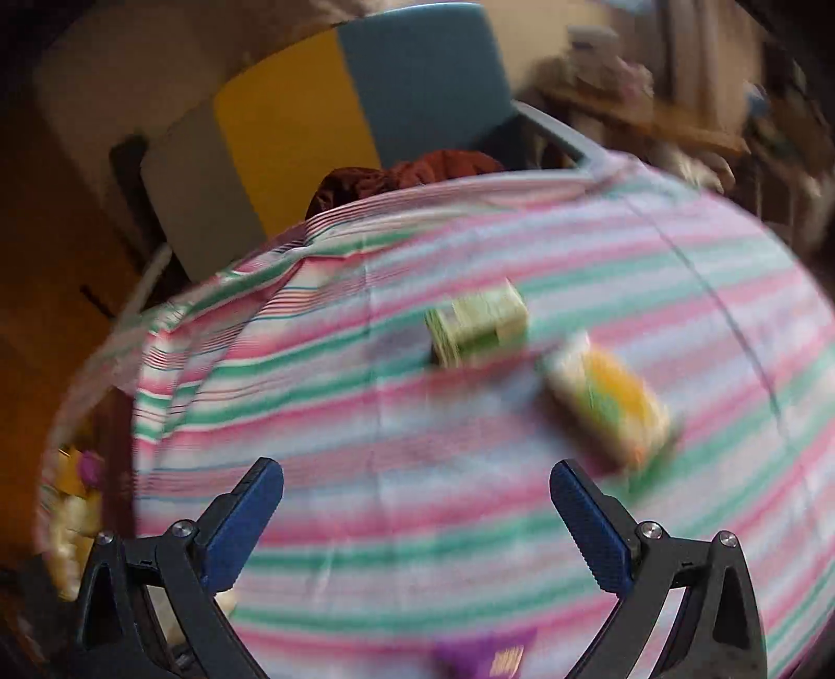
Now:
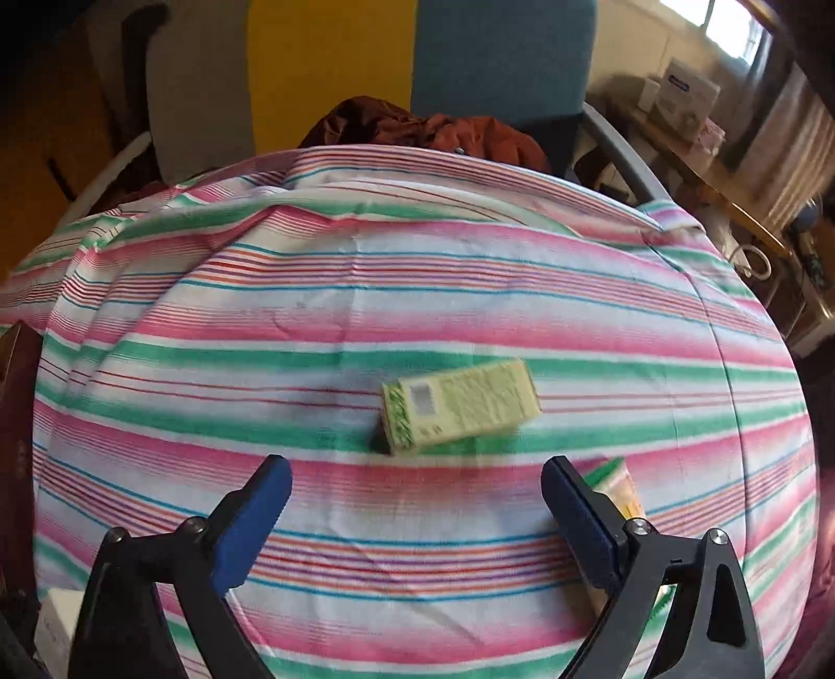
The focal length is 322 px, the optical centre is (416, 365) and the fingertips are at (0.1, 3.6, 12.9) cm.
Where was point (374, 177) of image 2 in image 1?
[363, 222]
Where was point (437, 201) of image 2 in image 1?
[410, 223]
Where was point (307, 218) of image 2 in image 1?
[327, 261]
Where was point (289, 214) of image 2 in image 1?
[314, 261]
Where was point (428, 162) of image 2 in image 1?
[397, 200]
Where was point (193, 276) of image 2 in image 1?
[258, 315]
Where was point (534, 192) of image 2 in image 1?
[480, 192]
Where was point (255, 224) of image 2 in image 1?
[293, 273]
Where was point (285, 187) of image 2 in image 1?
[306, 245]
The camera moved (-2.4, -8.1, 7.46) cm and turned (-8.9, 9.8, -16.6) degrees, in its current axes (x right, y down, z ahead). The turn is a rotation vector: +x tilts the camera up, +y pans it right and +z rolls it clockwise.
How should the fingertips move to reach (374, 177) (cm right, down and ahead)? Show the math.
Same point in image 1: (363, 222)
Lens distortion: too large to triangulate
Estimated depth ~ 21.1 cm
Right of the camera ~ -3.1 cm
Down from the camera ~ -14.2 cm
From the fingertips = (right, down, depth) - fingertips = (-3.1, -14.2, 21.1) - (0.1, 3.6, 12.9) = (-3.2, -17.8, 8.2) cm
Between the fingers? no
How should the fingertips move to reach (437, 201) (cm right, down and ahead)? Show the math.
Same point in image 1: (410, 223)
Lens distortion: small
With the camera's turn undone = (410, 223) rotated by (8.9, -9.8, 16.6) degrees = (405, 154)
Parallax in y = 154 - 201 = -47 px
Pixels from centre = 154 - 365 = -211 px
Depth = (focal length * move down - pixels from centre * move ahead) / parallax = (322 * (-8.1) - (-211) * 7.46) / (-47) = (-2608.2 - (-1574.06)) / (-47) = -1034.14 / (-47) = 22.0 cm
Right of the camera ~ 1.6 cm
Down from the camera ~ -12.3 cm
From the fingertips = (right, down, depth) - fingertips = (1.6, -12.3, 22.0) - (0.1, 3.6, 12.9) = (1.5, -15.9, 9.1) cm
Between the fingers? no
